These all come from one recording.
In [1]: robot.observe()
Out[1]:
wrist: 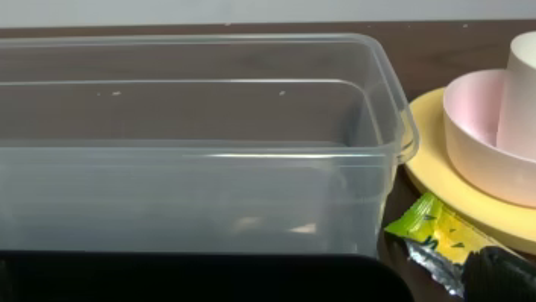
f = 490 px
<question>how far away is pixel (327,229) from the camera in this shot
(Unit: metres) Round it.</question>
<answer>0.27 metres</answer>
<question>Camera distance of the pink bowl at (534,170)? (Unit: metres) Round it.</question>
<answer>0.31 metres</answer>
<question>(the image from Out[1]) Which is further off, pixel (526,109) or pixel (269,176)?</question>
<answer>Pixel (526,109)</answer>
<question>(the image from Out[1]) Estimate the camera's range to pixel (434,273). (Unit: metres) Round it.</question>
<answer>0.30 metres</answer>
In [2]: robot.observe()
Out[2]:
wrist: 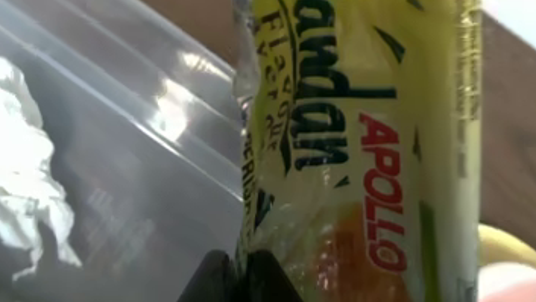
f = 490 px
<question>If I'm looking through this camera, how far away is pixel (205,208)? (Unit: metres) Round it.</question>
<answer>0.29 metres</answer>
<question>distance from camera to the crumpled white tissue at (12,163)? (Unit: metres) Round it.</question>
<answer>0.23 metres</answer>
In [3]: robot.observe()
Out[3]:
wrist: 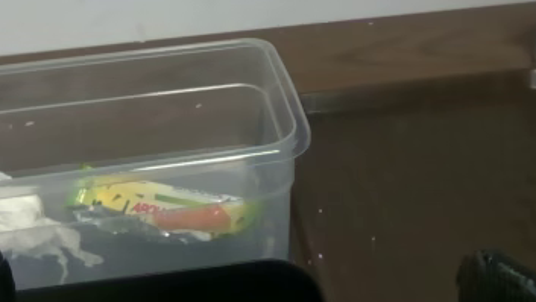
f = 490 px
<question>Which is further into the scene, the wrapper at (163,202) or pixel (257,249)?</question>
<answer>Pixel (257,249)</answer>
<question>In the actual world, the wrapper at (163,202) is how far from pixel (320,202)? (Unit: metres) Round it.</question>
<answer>0.15 metres</answer>
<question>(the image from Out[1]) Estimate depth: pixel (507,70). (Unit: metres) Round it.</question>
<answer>0.34 metres</answer>
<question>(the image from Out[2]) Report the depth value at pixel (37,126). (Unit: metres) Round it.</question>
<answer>0.24 metres</answer>
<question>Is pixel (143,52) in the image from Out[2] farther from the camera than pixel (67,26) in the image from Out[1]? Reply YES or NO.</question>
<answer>NO</answer>
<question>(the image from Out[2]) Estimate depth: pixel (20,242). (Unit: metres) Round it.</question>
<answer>0.25 metres</answer>
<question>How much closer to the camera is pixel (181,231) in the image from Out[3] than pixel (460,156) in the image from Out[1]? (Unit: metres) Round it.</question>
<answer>0.09 metres</answer>
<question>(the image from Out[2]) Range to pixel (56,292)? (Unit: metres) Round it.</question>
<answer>0.25 metres</answer>
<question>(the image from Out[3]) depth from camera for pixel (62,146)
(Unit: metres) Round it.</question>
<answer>0.36 metres</answer>
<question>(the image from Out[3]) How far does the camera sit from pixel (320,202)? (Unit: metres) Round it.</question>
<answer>0.36 metres</answer>
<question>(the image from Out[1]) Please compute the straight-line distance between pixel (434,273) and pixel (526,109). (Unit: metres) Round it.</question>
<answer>0.12 metres</answer>
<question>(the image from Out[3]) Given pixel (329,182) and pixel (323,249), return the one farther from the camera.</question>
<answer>Pixel (329,182)</answer>
